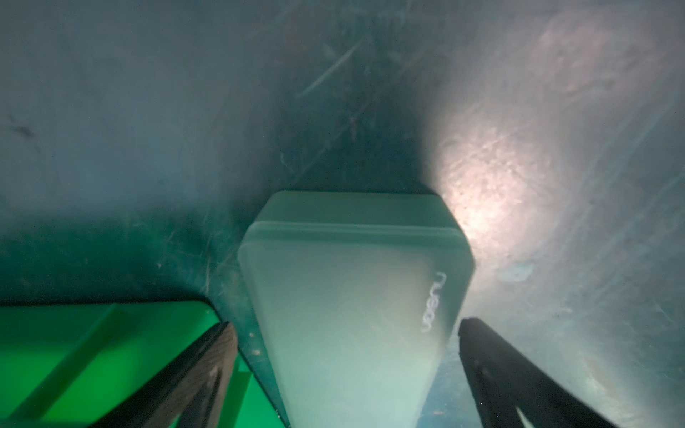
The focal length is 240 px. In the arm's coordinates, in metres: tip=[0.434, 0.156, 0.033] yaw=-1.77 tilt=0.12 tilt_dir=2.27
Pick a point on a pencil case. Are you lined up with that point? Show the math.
Pencil case: at (356, 315)
Where the gripper would land: (342, 342)
Error right in the image ≈ 0.004 m
Error up in the image ≈ 0.021 m
Image right, in the arm's axes = (cos(yaw), sin(yaw)) = (cos(-1.77), sin(-1.77)) = (-0.198, -0.980)
Image up, in the arm's axes = (-sin(yaw), cos(yaw)) = (0.980, -0.198)
Move = error right · image right + error up · image up = 0.004 · (-0.198, -0.980) + 0.021 · (0.980, -0.198) = (0.020, -0.008) m
Goal = tip + move = (0.434, 0.156) + (0.020, -0.008) = (0.454, 0.148) m
Distance to move = √(0.020² + (-0.008)²) = 0.022 m
Lined up (within 0.02 m)? 0.022 ≥ 0.02, so no
